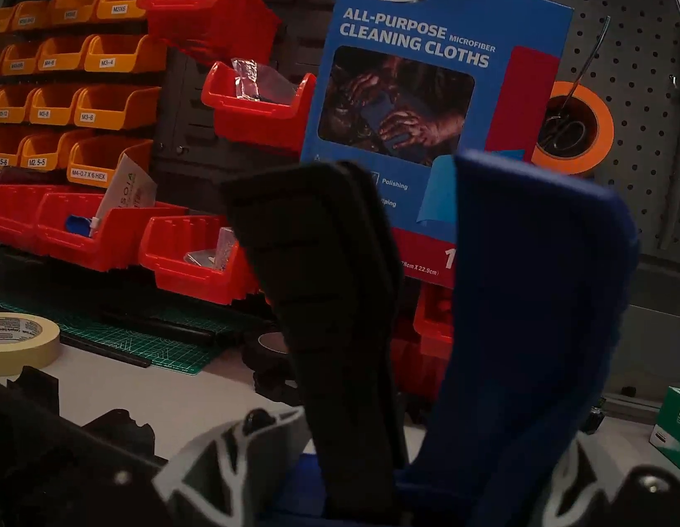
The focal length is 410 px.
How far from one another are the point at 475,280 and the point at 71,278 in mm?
764

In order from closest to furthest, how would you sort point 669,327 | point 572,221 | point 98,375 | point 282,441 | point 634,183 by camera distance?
1. point 572,221
2. point 282,441
3. point 98,375
4. point 669,327
5. point 634,183

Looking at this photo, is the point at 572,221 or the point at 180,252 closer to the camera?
the point at 572,221

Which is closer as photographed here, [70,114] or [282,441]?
[282,441]

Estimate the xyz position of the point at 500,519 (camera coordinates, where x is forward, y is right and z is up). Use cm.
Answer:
(7.7, 3.4, -5.6)

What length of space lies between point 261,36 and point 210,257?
0.283 meters

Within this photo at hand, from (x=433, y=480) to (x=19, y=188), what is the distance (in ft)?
2.005

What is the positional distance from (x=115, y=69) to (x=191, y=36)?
166 millimetres

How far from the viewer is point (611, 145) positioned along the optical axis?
455mm

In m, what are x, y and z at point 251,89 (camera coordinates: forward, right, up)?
(0.429, -0.094, 0.182)

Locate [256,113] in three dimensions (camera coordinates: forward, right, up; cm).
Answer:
(39.2, -8.1, 14.3)

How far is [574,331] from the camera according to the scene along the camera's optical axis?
0.066 metres

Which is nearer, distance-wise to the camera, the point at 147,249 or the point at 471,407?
the point at 471,407

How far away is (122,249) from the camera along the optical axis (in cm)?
46.0

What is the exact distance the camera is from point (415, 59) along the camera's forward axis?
30.3cm

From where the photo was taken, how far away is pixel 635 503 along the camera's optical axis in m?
0.059

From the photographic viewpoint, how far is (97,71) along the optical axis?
532mm

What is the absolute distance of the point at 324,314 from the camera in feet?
0.253

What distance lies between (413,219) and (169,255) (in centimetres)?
26.6

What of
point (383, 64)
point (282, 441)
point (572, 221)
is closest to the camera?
point (572, 221)

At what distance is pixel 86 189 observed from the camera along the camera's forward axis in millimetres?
567

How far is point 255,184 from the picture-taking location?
0.235ft

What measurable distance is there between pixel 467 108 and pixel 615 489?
0.945 feet
